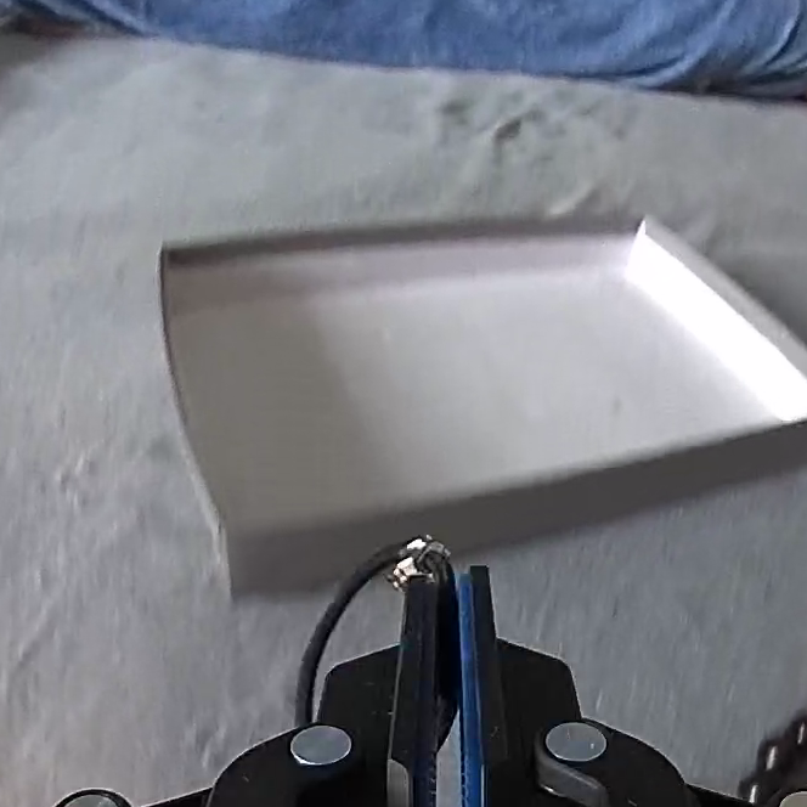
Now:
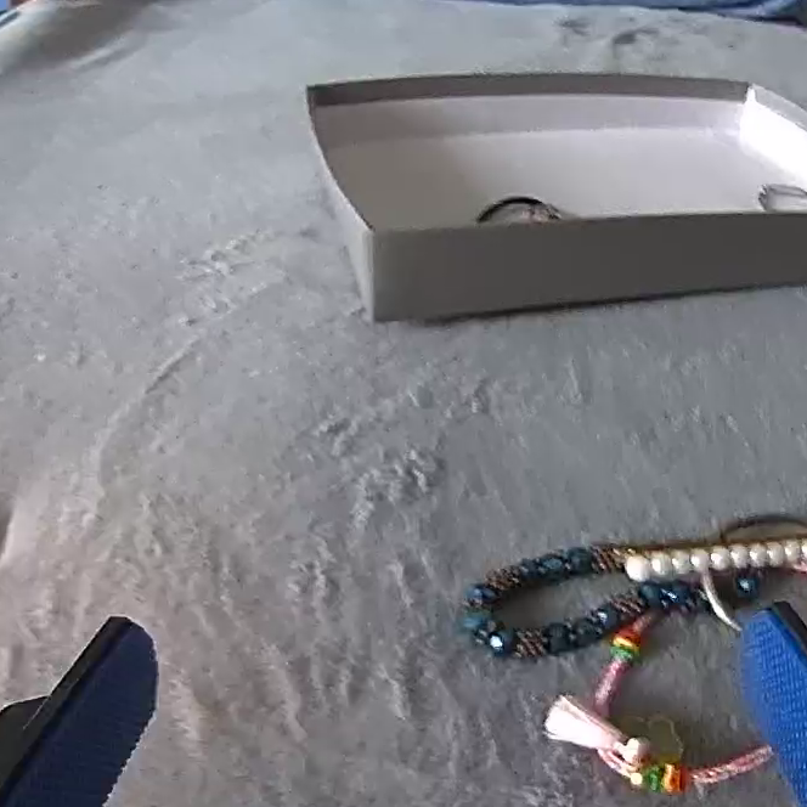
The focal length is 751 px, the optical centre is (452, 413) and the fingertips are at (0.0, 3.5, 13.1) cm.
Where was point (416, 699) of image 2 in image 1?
out of view
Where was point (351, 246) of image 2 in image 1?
[205, 499]
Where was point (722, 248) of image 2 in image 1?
[597, 492]
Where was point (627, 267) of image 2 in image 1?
[497, 521]
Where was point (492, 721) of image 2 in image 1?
out of view
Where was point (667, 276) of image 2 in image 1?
[539, 521]
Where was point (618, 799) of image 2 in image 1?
out of view
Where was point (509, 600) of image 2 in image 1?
out of view
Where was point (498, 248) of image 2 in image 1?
[355, 528]
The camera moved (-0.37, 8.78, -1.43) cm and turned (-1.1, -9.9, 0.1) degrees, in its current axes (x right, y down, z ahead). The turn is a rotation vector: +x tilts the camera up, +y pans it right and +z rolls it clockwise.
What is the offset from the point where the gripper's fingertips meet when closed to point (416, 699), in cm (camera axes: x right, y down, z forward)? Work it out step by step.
Same point in image 1: out of view, so can't triangulate
Depth by eye ≈ 16.0 cm
Right of the camera ≈ -0.8 cm
Down from the camera ≈ 6.4 cm
From the fingertips = (right, down, depth) − fingertips = (-0.8, 6.4, 16.0) − (0.0, 3.5, 13.1) = (-0.8, 2.9, 2.9) cm
Between the fingers? no
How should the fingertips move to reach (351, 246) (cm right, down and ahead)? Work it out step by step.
Same point in image 1: (205, 499)
Lens distortion: small
Without the rotation = (205, 499) rotated by (1.1, 9.9, -0.1) degrees = (343, 482)
Shift in y = 482 − 246 = 236 px
Pixels from centre = 482 − 413 = 69 px
Depth = (focal length × move down − pixels from centre × move ahead) ÷ shift = (751 × 8.78 − 69 × (-1.43)) ÷ 236 = (6593.78 − (-98.67)) ÷ 236 = 6692.45 ÷ 236 = 28.4 cm
Right of the camera ≈ -3.9 cm
Down from the camera ≈ -6.5 cm
From the fingertips = (right, down, depth) − fingertips = (-3.9, -6.5, 28.4) − (0.0, 3.5, 13.1) = (-3.9, -10.0, 15.3) cm
Between the fingers? no
